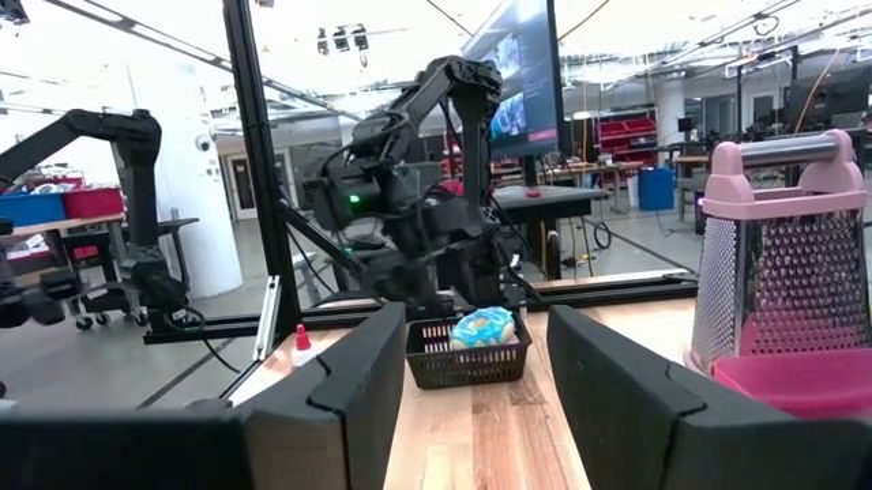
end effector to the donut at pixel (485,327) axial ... 0.380 meters.
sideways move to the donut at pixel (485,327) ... 0.050 meters to the right.
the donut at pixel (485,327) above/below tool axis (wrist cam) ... 0.228 meters down.
